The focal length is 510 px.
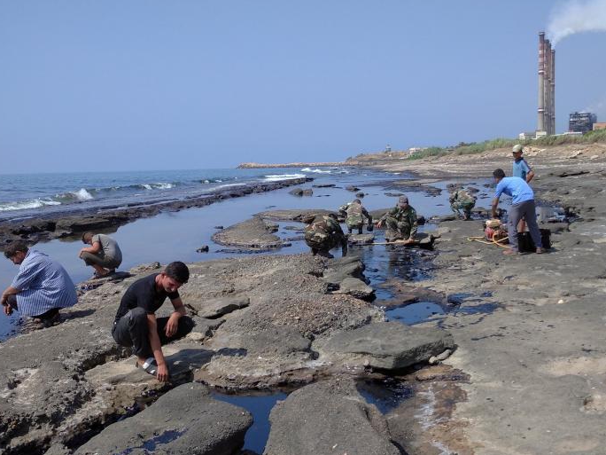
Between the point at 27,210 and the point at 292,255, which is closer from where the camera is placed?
the point at 292,255

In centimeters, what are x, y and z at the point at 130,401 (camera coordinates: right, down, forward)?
(-141, 143, 427)

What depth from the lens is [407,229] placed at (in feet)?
34.3

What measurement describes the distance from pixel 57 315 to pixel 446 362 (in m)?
4.87

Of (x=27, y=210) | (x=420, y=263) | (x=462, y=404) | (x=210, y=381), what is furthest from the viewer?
(x=27, y=210)

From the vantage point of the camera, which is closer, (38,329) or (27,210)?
(38,329)

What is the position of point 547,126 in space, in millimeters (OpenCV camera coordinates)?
(26299, -10875, 53295)

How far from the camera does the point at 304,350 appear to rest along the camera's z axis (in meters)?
4.73

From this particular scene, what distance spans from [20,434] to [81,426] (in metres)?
0.39

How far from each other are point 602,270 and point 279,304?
4152 mm

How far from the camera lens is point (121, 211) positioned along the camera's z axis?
22234 millimetres

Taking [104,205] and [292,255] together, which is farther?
[104,205]

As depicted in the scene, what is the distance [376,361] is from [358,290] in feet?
7.51

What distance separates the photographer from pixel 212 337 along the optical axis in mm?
5406

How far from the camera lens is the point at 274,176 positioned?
6368cm

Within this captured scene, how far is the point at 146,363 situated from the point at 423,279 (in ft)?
13.8

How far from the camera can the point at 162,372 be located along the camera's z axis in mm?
4396

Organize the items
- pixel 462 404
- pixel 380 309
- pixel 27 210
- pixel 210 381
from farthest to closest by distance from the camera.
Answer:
pixel 27 210 > pixel 380 309 > pixel 210 381 > pixel 462 404

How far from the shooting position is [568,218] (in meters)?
11.7

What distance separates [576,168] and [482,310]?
22065 millimetres

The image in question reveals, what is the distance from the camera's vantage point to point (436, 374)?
413 centimetres

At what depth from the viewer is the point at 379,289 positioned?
7103mm

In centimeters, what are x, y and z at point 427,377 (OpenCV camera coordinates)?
(102, 123, 412)
